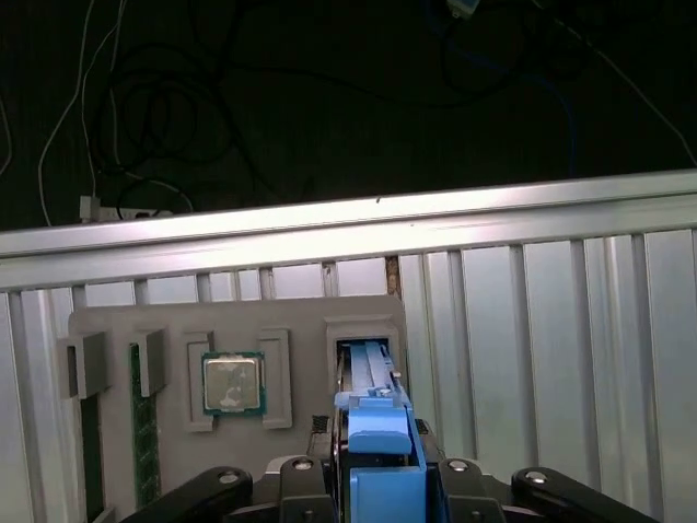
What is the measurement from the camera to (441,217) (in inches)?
10.89

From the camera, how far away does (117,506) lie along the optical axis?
265 millimetres

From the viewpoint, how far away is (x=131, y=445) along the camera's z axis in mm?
243

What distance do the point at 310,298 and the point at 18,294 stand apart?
18.7 cm

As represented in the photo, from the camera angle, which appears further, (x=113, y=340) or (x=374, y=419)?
(x=113, y=340)

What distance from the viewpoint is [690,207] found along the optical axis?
278mm

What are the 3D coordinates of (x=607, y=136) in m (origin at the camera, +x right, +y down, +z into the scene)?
(0.673, -0.325, 1.115)

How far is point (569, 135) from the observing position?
1113 millimetres

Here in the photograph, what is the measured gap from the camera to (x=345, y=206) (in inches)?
10.80

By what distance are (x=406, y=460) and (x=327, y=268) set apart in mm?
168

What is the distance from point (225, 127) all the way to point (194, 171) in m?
0.14

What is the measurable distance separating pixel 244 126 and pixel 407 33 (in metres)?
0.48

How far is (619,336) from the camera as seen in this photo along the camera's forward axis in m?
0.28

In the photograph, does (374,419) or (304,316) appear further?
(304,316)

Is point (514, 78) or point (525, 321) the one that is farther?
point (514, 78)

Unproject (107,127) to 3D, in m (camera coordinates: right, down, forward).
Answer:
(-0.617, -0.344, 1.104)

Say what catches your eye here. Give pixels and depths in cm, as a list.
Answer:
- grey fixture block (295, 316): 26.7 cm
- processor chip (231, 382): 25.4 cm
- disk (371, 376): 17.7 cm

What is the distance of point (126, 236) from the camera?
0.890ft
